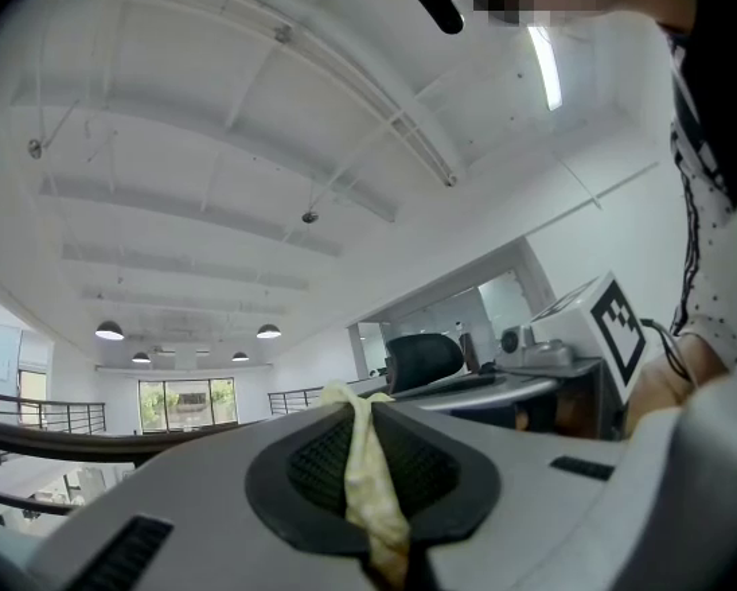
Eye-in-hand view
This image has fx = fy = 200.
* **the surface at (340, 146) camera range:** 226.4 centimeters
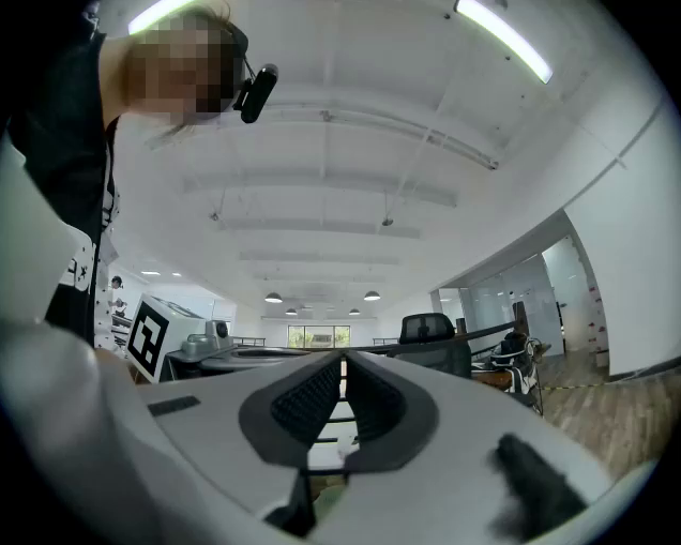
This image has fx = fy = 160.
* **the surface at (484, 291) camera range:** 387.7 centimeters
